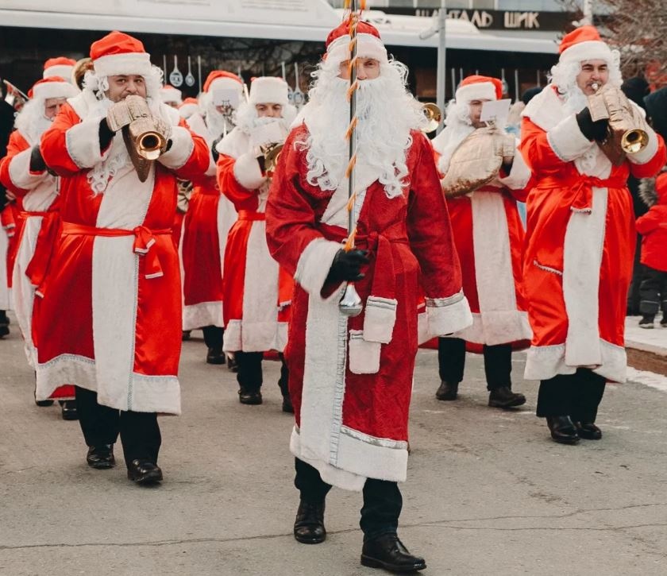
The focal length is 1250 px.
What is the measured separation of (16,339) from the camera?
36.7 ft

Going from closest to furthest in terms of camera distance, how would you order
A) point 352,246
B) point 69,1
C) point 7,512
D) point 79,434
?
1. point 352,246
2. point 7,512
3. point 79,434
4. point 69,1

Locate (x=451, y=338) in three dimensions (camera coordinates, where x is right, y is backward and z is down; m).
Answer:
(0.76, -8.04, 0.33)

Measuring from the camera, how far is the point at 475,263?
26.3ft

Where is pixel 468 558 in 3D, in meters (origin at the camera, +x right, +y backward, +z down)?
(0.52, -4.78, 1.04)

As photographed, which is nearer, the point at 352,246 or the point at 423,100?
the point at 352,246

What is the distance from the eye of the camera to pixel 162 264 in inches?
233

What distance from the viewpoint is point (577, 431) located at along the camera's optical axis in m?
6.89

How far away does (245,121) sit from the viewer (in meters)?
8.21

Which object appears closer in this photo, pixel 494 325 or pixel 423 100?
pixel 494 325

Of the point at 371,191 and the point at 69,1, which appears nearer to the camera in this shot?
the point at 371,191

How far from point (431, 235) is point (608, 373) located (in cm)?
221

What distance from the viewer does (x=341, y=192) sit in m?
4.71

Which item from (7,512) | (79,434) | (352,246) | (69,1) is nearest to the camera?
(352,246)

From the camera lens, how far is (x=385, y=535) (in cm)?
464

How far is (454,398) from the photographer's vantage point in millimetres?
8180

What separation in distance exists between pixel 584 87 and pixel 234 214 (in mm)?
3742

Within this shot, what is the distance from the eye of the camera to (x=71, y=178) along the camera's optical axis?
588 cm

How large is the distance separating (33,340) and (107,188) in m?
2.12

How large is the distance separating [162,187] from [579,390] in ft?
8.39

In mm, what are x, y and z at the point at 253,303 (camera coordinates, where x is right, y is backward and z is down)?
(-516, -8062, 98)

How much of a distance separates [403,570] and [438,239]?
1.28 m

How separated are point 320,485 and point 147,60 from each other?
2.31 m
